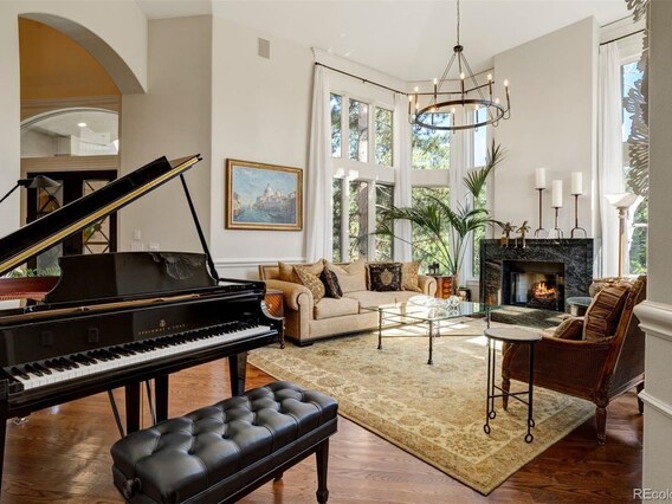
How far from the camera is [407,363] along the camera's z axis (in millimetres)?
3781

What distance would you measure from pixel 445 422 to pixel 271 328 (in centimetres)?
131

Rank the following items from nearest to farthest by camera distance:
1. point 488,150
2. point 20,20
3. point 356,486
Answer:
point 356,486
point 20,20
point 488,150

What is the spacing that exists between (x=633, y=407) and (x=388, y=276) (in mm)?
3252

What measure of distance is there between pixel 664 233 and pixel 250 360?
372cm

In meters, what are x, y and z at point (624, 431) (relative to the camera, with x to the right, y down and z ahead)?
(1.84, 1.15, 2.49)

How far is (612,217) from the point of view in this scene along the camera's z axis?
5295mm

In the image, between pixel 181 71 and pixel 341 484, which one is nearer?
pixel 341 484

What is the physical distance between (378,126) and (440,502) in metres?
6.36

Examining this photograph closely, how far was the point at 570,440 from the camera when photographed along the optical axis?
2366mm

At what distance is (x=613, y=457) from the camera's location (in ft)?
7.17

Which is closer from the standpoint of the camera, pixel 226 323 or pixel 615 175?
pixel 226 323

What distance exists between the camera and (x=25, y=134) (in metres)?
5.84

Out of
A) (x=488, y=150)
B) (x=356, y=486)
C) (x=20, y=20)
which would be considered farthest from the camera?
(x=488, y=150)

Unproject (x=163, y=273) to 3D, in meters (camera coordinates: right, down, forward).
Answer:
(-0.97, 0.12, 2.15)

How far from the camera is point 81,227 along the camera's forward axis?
171cm

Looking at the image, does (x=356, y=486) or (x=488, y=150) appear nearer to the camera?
(x=356, y=486)

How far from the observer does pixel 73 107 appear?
5.74 m

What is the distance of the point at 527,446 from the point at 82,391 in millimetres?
2319

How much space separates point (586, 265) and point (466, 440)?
4.17 m

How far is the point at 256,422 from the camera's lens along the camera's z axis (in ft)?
5.10

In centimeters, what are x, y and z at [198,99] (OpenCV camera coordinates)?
(-180, -198, 501)

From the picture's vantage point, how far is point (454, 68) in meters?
6.97
